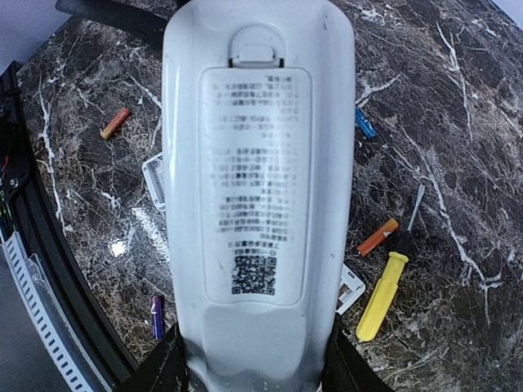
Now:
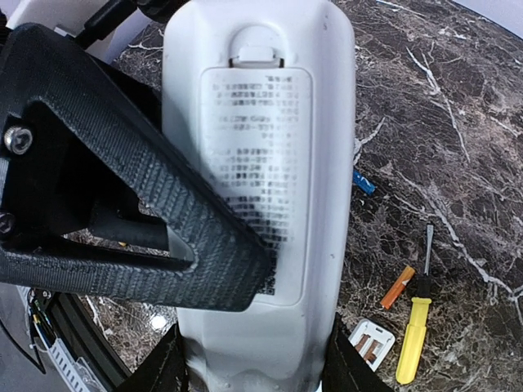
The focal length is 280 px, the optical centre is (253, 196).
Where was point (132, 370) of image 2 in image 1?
[85, 274]
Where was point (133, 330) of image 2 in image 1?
[94, 229]
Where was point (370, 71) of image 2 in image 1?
[396, 31]
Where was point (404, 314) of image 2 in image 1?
[378, 267]
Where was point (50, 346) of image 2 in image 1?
[6, 240]
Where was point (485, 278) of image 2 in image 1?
[462, 257]
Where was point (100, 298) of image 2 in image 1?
[68, 191]
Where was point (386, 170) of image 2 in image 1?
[391, 121]
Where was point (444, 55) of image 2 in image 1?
[470, 42]
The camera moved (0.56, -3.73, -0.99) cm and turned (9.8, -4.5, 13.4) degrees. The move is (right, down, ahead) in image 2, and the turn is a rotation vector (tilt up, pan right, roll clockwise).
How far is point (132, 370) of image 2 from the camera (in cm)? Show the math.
In image 1: (85, 274)
Lens distortion: too large to triangulate
Estimated depth ~ 26.8 cm
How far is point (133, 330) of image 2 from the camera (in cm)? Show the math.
In image 1: (94, 229)
Lens distortion: too large to triangulate
Estimated depth ~ 28.3 cm
